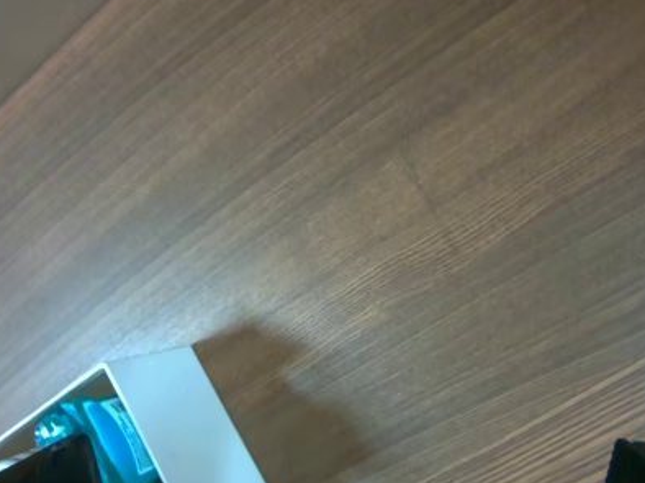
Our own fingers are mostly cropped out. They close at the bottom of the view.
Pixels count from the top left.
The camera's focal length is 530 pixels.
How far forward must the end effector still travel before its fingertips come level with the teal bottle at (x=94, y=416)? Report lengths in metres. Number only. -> 0.202
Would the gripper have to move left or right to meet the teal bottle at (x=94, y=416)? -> left
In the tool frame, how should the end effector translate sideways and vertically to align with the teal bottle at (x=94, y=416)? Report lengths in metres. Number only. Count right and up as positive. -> [-0.181, -0.163]
